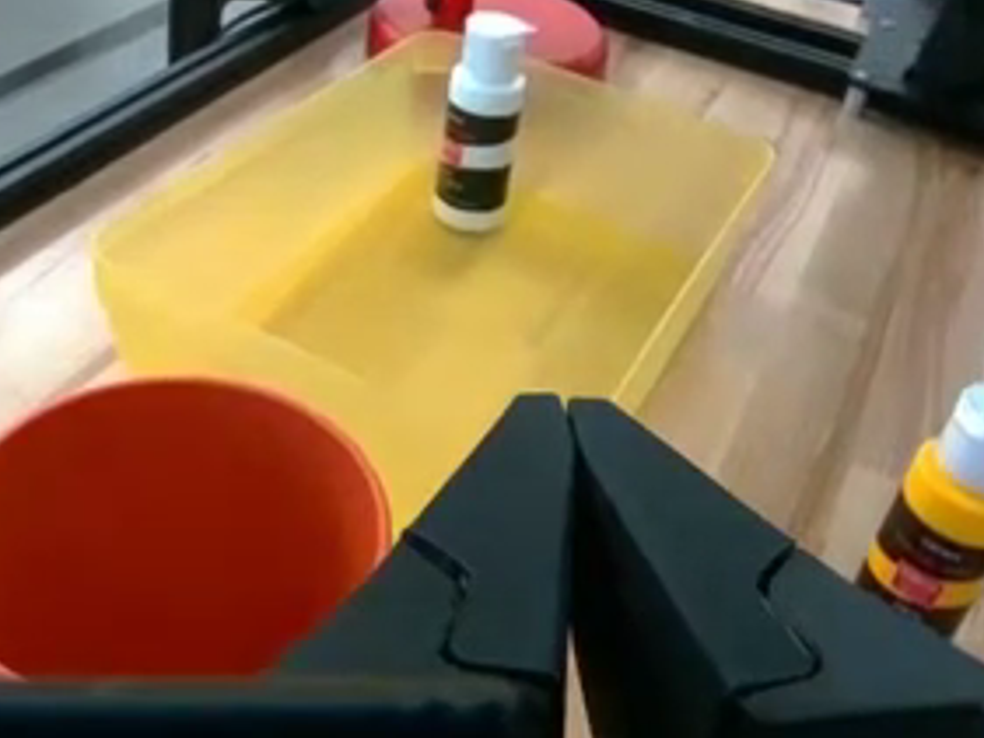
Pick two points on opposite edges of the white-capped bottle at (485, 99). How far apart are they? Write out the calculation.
Real size ~ 10.3 cm
Opposite edges: (467, 232), (498, 10)
Size in pixels = sqrt((498 - 467)**2 + (232 - 10)**2) = 224 px
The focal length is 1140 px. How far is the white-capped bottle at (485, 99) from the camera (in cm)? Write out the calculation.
Distance = focal length * real size / size in pixels = 1140 * 10.3 / 224 = 52.4 cm
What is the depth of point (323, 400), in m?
0.352
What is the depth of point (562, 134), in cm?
55.8
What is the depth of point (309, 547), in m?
0.261
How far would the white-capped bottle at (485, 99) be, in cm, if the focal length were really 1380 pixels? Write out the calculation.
Distance = focal length * real size / size in pixels = 1380 * 10.3 / 224 = 63.5 cm
